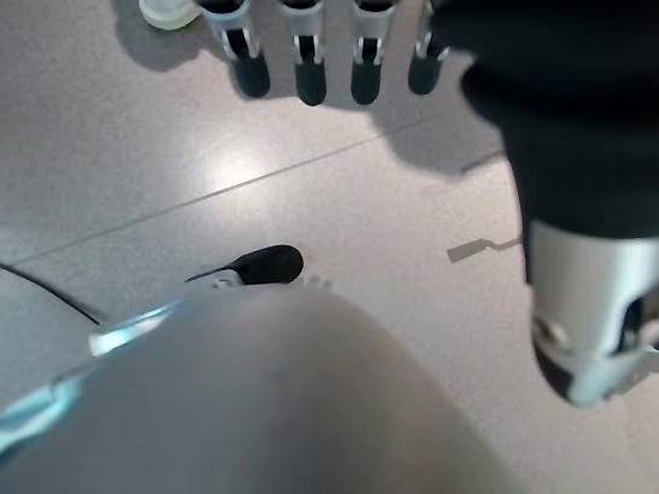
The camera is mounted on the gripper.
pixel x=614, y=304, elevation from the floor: 53.2 centimeters
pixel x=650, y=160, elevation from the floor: 55.8 centimeters
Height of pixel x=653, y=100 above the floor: 56.5 centimeters
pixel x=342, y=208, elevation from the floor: 0.0 centimeters
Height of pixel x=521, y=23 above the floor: 55.7 centimeters
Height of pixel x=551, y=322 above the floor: 51.3 centimeters
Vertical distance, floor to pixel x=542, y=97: 55.0 centimeters
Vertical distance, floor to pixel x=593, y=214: 54.2 centimeters
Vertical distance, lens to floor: 62.2 centimeters
